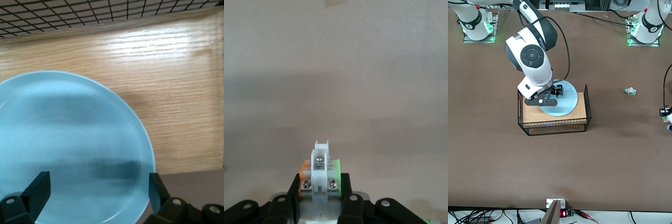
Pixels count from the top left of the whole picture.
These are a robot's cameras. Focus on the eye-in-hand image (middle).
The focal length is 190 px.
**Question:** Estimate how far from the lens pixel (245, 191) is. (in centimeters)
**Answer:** about 25.6 cm

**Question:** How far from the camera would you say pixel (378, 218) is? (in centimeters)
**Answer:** about 10.4 cm

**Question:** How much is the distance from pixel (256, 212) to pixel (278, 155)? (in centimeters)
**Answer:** about 13.5 cm

